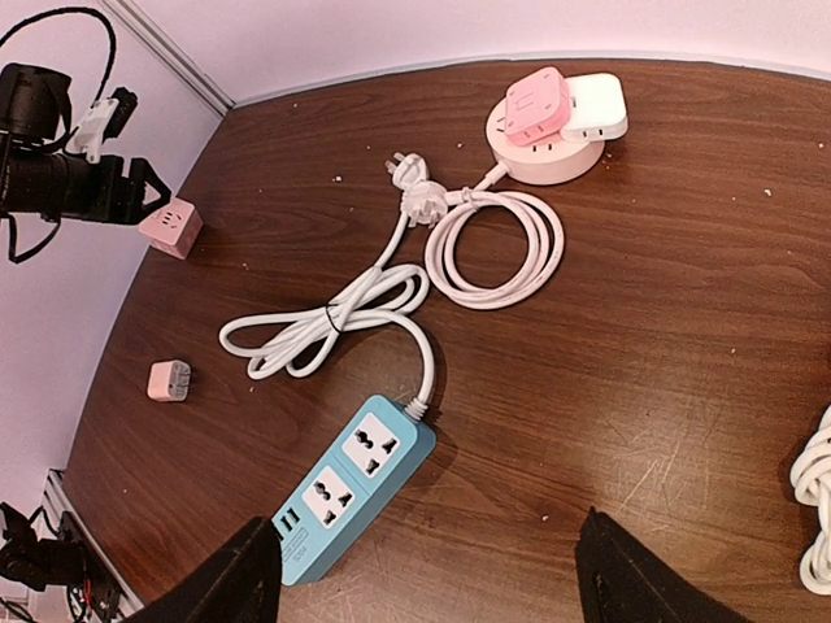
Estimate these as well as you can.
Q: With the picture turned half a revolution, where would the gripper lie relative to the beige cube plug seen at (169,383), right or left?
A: Left
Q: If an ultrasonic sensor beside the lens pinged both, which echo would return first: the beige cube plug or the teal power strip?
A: The teal power strip
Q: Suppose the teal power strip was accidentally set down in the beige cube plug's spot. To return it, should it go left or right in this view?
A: Right
